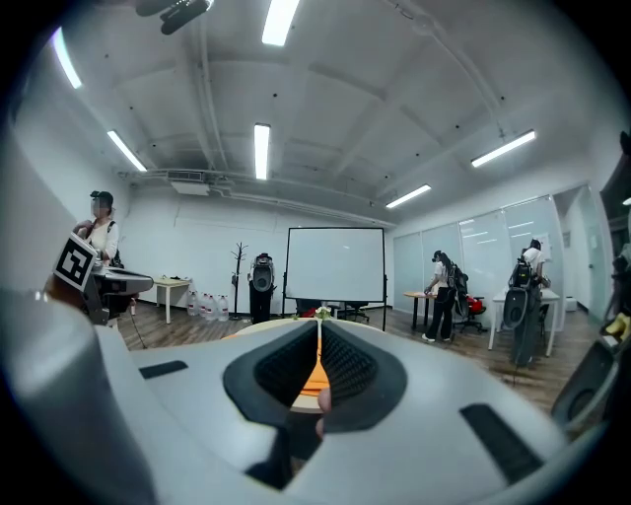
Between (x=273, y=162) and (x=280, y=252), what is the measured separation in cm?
223.0

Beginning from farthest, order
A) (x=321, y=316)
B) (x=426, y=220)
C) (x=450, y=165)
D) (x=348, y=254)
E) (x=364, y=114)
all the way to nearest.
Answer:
(x=426, y=220) → (x=450, y=165) → (x=364, y=114) → (x=348, y=254) → (x=321, y=316)

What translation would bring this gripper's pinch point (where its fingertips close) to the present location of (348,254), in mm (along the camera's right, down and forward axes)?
(339, 23, 1644)

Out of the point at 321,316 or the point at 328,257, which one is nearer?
the point at 321,316

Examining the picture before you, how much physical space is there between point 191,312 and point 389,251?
585.6cm

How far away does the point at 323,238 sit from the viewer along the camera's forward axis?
1.818 meters

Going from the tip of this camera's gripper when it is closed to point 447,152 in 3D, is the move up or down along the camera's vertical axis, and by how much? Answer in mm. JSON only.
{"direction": "up", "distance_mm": 1942}

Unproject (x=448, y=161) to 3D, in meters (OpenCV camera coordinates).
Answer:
(2.871, -1.968, 2.449)

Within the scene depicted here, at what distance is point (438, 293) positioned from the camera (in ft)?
6.903

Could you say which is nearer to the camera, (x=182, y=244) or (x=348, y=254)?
(x=348, y=254)

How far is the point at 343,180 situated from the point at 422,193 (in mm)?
2373

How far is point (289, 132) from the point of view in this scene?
97.40 inches

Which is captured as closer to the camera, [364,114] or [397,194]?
[364,114]

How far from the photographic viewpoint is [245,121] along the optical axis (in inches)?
79.48

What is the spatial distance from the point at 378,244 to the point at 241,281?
3083 mm

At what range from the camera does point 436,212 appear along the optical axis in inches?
131.83

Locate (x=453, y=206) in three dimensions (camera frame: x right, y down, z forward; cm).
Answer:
(326.5, -103.5, 288.9)

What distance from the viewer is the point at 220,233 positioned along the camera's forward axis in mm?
3257

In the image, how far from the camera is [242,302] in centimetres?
313.9

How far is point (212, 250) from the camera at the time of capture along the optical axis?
10.242 feet

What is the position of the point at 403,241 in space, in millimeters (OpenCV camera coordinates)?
(2645, -235, 4390)

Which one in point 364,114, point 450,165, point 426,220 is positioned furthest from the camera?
point 426,220

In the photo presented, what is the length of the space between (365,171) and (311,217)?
1926 mm

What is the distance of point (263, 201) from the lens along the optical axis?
333.7 cm

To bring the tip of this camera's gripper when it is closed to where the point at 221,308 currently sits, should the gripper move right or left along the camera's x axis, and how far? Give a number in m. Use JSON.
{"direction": "left", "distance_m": 2.144}

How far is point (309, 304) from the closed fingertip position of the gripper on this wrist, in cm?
223.7

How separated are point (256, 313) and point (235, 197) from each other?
8.582 ft
